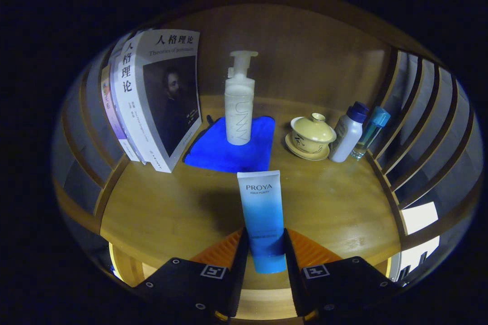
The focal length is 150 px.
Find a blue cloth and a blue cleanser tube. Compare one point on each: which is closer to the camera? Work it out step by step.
Blue cloth: at (213, 155), depth ≈ 21.7 cm
Blue cleanser tube: at (260, 186), depth ≈ 11.7 cm
Compare the depths: 11.7 < 21.7
Closer: blue cleanser tube
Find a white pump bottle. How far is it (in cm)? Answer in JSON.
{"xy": [240, 85], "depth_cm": 15.9}
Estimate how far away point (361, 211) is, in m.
0.194
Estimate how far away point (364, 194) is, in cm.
22.0
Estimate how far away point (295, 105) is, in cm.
28.7
